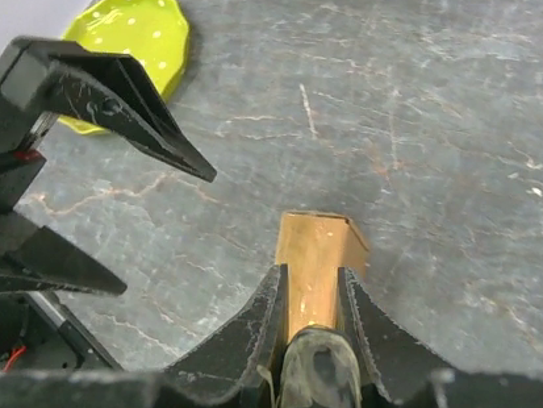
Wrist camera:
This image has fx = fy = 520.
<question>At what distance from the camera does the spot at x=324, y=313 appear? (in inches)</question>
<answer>14.0 inches</answer>
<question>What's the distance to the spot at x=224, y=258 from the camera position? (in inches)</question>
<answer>19.9 inches</answer>
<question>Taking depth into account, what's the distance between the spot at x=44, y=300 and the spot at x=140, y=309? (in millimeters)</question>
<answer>123 millimeters</answer>
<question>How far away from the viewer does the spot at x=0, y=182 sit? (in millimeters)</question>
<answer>272 millimeters</answer>
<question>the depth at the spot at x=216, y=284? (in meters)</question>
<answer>0.500 meters</answer>
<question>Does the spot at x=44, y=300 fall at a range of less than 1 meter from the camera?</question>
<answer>Yes</answer>
